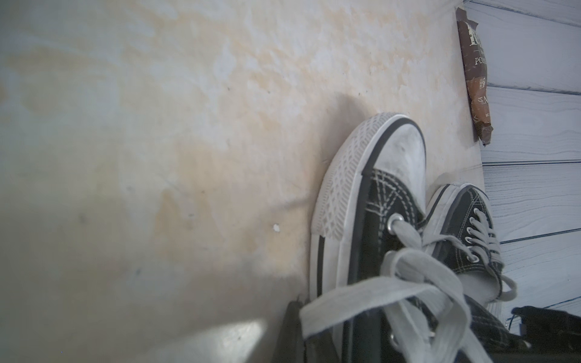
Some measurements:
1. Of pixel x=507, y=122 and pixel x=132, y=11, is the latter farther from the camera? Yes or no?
no
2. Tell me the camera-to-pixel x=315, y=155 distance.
112 millimetres
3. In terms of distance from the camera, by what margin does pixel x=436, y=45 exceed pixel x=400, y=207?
205 millimetres
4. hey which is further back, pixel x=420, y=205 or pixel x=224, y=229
pixel x=420, y=205
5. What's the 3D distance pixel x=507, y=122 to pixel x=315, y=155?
696 millimetres
